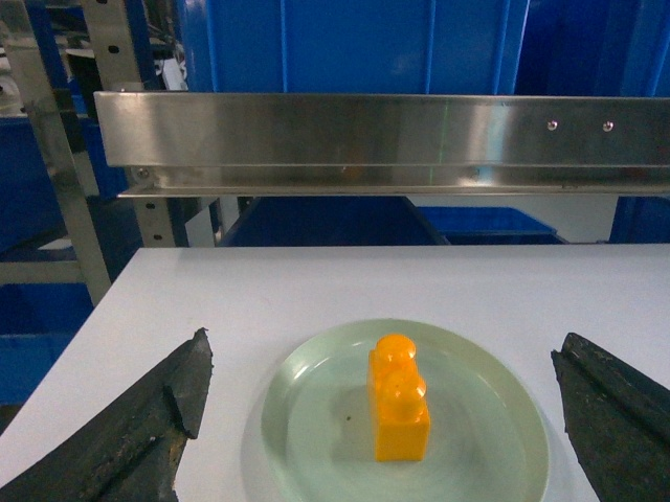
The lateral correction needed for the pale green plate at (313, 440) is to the left.
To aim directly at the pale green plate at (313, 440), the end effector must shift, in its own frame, down.
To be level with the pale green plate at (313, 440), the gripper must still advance 10.2cm.
